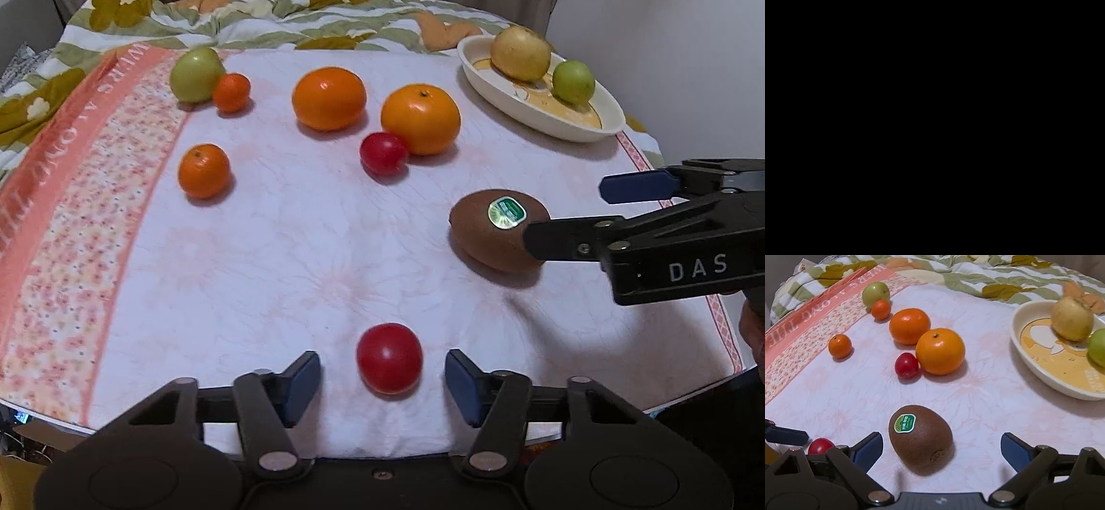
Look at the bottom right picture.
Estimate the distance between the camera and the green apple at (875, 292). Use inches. 13.7 in
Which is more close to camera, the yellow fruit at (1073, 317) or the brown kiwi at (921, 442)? the brown kiwi
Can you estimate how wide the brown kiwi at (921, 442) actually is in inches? 2.0 in
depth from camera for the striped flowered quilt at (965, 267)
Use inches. 34.0 in
